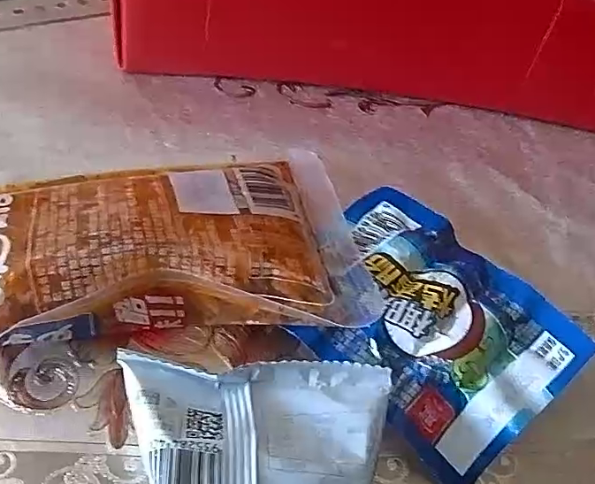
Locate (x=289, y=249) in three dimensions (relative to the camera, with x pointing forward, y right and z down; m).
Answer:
(0.184, -0.002, 0.002)

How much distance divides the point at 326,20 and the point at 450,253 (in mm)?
101

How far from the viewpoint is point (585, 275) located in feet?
0.754

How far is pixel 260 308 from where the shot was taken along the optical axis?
174 mm

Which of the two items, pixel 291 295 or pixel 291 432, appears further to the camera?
pixel 291 295

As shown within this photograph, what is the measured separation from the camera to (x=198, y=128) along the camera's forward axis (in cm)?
24.1

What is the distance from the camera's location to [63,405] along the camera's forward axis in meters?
0.166

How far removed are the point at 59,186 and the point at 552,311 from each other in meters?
0.159

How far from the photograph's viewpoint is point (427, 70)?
0.261 m

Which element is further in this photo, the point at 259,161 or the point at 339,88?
the point at 339,88

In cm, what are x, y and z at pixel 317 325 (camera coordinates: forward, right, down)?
(17.5, 0.5, 2.2)

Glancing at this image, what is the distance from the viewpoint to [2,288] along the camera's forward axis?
15.6 centimetres

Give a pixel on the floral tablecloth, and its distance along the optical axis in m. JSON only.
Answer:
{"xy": [450, 134], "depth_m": 0.264}

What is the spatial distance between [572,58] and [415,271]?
13.1cm

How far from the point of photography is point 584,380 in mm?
201

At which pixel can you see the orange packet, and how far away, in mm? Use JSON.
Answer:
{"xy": [132, 257], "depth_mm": 165}

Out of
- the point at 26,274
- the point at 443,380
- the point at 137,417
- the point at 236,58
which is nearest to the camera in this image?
the point at 137,417

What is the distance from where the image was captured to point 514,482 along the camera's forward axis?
17.5 centimetres

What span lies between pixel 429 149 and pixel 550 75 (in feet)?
0.214
